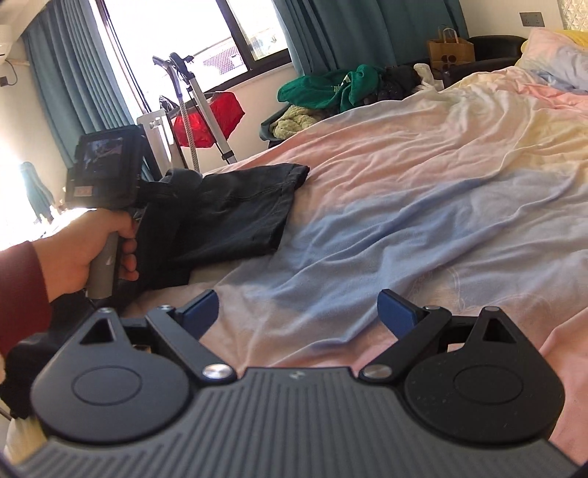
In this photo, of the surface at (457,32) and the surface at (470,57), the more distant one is the surface at (457,32).
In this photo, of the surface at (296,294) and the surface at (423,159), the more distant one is the surface at (423,159).
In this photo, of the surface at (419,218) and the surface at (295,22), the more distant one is the surface at (295,22).
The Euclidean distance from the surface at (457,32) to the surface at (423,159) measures 187.1cm.
